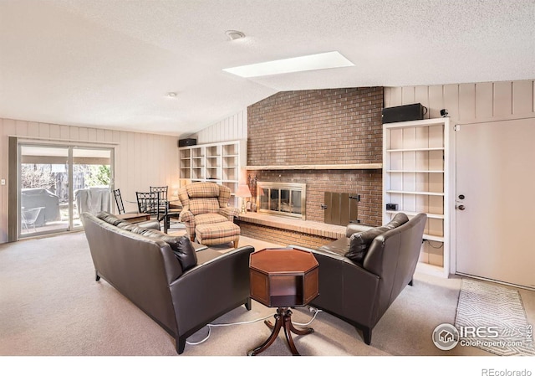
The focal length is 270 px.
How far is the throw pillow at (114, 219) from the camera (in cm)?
281.5
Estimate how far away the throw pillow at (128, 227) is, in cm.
248.4
